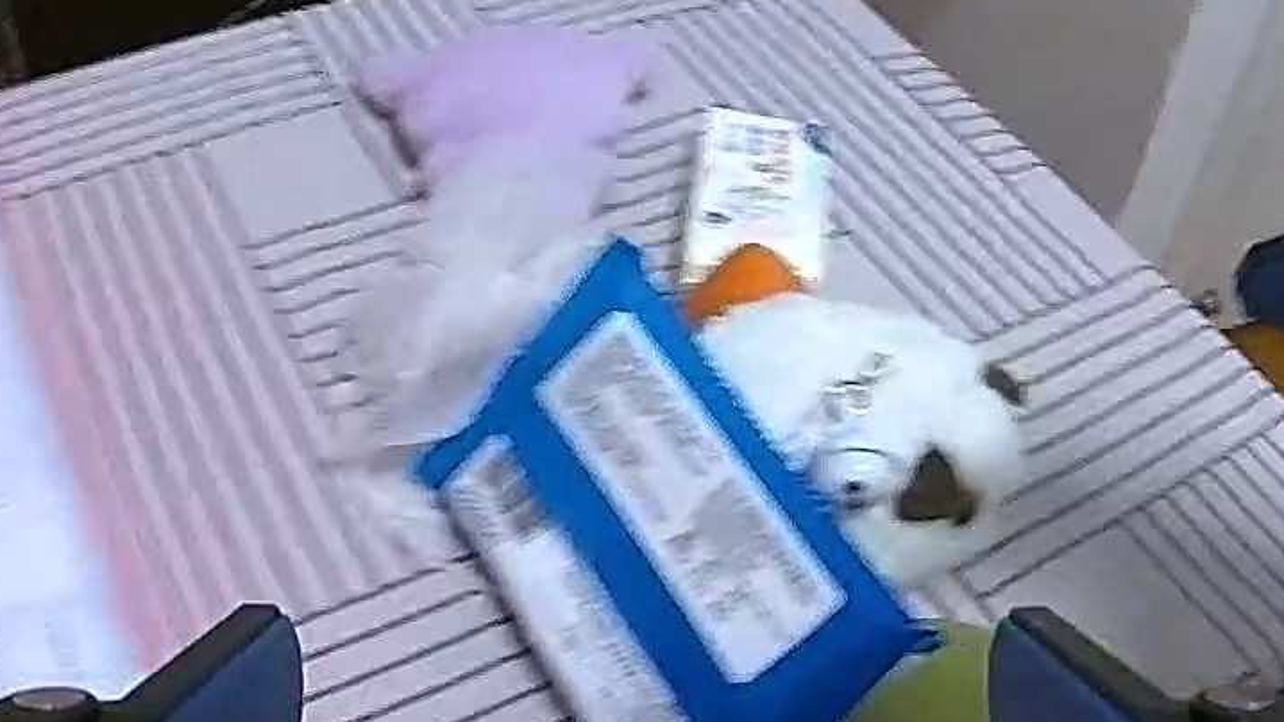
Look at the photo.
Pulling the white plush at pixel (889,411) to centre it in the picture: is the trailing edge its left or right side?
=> right
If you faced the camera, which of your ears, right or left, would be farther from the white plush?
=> right
